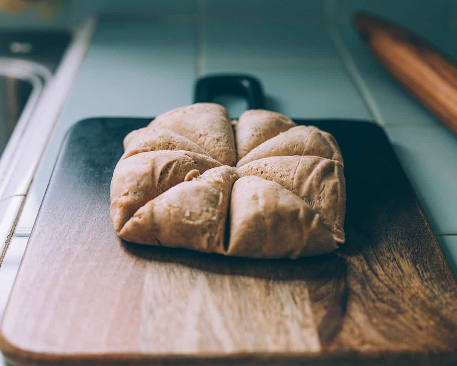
What is the longest dimension of the whole wheat dough located at (205, 181)?
17.7 centimetres
Can u tell how long the black plastic handle located at (230, 87) is
6.9 centimetres
Judging from the image, how far is the black plastic handle located at (230, 87) from the triangular dough piece located at (186, 214)?
26.0 centimetres
The black plastic handle located at (230, 87) and the whole wheat dough located at (205, 181): which of them is farther from the lens?
the black plastic handle
